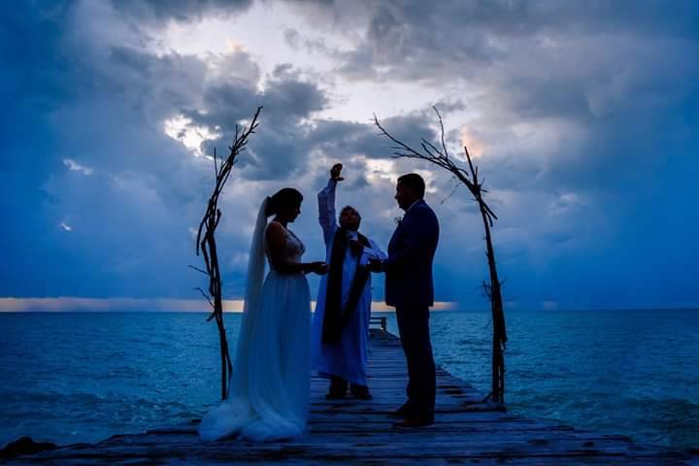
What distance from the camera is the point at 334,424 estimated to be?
15.0 feet

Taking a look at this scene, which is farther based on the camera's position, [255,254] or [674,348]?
[674,348]

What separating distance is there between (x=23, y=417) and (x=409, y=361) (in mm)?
16157

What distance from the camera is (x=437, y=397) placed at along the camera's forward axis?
631 cm

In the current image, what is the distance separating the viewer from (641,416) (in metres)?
16.0

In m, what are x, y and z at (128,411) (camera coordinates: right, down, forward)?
(-7.15, 5.76, 16.11)

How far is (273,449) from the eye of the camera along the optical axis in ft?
11.9

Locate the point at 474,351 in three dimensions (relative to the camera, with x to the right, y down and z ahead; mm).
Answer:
(9294, 8860, 37094)

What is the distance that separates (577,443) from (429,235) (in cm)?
198

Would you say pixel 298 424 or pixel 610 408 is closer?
pixel 298 424

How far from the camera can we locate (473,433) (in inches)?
166

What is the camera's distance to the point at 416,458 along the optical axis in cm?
333

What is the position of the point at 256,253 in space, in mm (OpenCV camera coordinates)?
(-884, 199, 4746)

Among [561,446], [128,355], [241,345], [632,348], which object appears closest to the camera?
[561,446]

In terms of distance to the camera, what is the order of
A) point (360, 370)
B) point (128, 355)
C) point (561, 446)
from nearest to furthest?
point (561, 446) < point (360, 370) < point (128, 355)

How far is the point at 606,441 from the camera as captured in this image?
12.5 ft

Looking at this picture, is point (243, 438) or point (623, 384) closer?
point (243, 438)

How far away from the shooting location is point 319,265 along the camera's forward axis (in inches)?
181

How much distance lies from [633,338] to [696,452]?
6374 cm

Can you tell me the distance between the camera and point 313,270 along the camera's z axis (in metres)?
4.61

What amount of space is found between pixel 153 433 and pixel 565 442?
334 centimetres

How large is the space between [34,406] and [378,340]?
487 inches

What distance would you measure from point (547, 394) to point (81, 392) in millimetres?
18333
